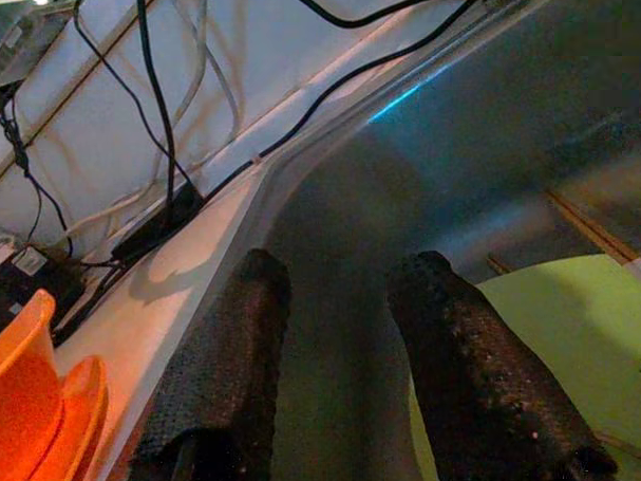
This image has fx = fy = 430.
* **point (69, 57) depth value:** 447 millimetres
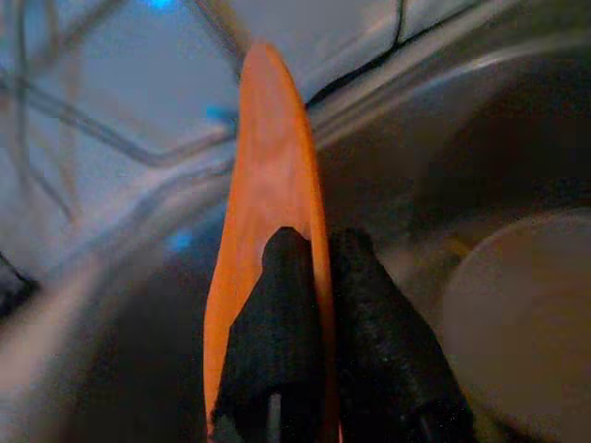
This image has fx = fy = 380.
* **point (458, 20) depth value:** 366 millimetres
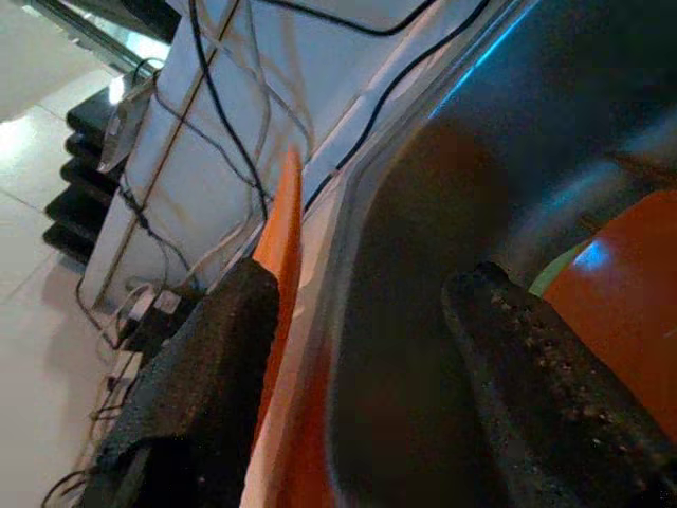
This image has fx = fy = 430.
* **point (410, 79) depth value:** 438 millimetres
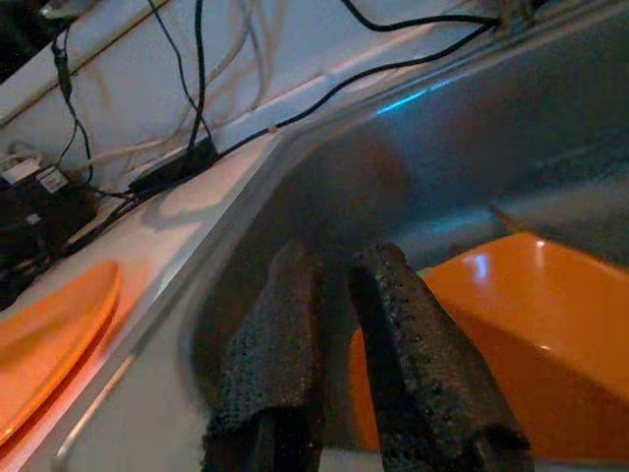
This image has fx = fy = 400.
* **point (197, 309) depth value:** 237 millimetres
